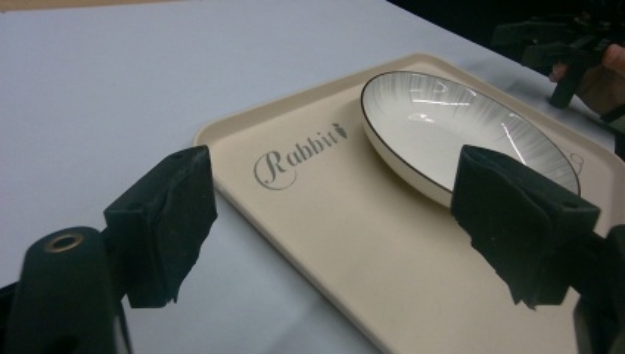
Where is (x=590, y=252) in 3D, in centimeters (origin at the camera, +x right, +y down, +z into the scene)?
(5.7, 1.6, 6.4)

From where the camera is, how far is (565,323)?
0.617 ft

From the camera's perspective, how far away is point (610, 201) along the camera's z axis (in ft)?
0.989

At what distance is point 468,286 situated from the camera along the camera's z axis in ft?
0.621

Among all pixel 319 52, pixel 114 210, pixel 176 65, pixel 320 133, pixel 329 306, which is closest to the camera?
pixel 114 210

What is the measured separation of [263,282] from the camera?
0.528 feet

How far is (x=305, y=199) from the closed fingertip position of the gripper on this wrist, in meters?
0.093

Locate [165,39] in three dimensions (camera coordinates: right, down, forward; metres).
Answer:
(-0.144, -0.136, 0.313)

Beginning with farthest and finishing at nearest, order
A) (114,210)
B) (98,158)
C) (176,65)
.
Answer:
(176,65) > (98,158) > (114,210)

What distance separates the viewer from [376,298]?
168mm

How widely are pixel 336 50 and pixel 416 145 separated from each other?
18.3cm

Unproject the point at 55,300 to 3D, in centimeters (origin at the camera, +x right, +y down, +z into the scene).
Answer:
(-4.0, 1.9, 5.0)

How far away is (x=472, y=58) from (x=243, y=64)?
39.2 centimetres

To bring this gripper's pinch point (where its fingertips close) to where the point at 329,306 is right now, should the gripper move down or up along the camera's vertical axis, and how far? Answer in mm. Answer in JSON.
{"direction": "down", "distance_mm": 59}

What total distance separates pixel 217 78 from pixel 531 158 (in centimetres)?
28.8

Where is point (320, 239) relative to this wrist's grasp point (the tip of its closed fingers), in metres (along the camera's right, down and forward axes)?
(-0.005, 0.030, 0.072)

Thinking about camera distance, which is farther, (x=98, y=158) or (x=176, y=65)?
(x=176, y=65)

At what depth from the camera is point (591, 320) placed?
61 millimetres

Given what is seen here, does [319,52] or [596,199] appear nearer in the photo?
[596,199]

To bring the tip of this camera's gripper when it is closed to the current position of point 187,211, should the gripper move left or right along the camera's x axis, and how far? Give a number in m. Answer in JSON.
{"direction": "left", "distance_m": 0.040}

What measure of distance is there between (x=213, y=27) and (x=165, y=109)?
0.565ft

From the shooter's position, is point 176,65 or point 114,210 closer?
point 114,210

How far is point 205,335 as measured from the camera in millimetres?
137

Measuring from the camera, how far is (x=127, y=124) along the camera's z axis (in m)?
0.216

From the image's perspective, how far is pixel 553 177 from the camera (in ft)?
0.852

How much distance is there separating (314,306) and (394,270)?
0.054 meters

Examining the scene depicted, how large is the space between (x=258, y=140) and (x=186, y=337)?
0.138 m
